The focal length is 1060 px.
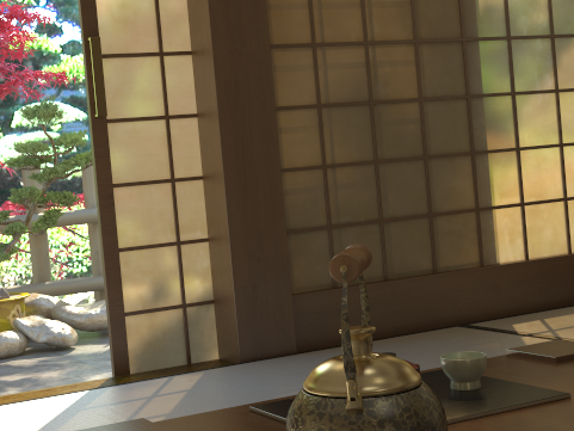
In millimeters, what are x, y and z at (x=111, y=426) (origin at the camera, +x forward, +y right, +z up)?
(1635, -273, -330)

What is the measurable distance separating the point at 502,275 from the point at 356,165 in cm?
87

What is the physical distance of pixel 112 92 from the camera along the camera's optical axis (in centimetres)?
404

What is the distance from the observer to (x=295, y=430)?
1114 millimetres

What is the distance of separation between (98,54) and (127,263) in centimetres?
81

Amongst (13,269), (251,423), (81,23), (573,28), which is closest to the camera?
(251,423)

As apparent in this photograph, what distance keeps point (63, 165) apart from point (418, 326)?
227 cm

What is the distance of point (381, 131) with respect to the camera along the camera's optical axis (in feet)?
14.8

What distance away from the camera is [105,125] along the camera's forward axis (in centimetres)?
401

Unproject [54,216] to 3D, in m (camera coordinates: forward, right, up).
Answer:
(5.90, -1.32, -0.01)

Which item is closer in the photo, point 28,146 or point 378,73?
point 378,73

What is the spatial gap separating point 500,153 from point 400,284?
0.81m

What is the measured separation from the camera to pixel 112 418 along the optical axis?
3.27 m

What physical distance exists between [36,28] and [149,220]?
653 cm

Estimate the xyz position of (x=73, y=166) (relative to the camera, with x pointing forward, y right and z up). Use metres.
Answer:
(5.80, -1.19, 0.27)

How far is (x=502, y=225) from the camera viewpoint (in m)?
4.84

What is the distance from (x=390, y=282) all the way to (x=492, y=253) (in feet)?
1.93

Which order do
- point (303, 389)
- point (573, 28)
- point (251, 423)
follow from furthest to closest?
1. point (573, 28)
2. point (251, 423)
3. point (303, 389)

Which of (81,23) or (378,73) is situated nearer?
(81,23)

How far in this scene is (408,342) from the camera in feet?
14.0

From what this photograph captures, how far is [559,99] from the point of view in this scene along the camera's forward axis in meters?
5.00

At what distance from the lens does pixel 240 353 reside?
4.08 m

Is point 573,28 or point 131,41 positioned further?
point 573,28
